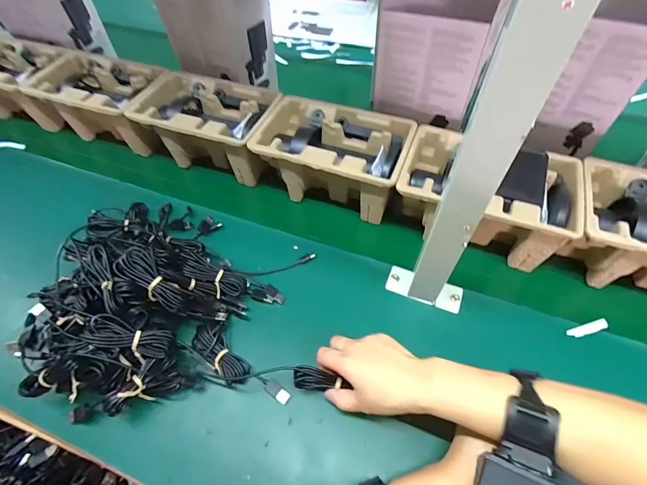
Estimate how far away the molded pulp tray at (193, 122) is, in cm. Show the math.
Edges: (124, 112), (281, 95)
True span ≈ 27.7 cm
Span in the image = √((281 − 124)² + (112 − 95)²) = 158 px
Focal length ≈ 350 px
Distance from the camera = focal length × true span ÷ span in the image = 350 × 27.7 ÷ 158 = 61.4 cm
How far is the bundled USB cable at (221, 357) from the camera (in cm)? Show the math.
Edges: (197, 326), (247, 377)
True span ≈ 8.7 cm
Span in the image = √((247 − 197)² + (377 − 326)²) = 71 px
Distance from the camera = focal length × true span ÷ span in the image = 350 × 8.7 ÷ 71 = 42.9 cm
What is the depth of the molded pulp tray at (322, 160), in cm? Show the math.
Edges: (253, 133), (399, 175)
True span ≈ 24.3 cm
Span in the image = √((399 − 253)² + (175 − 133)²) = 152 px
Distance from the camera = focal length × true span ÷ span in the image = 350 × 24.3 ÷ 152 = 56.0 cm
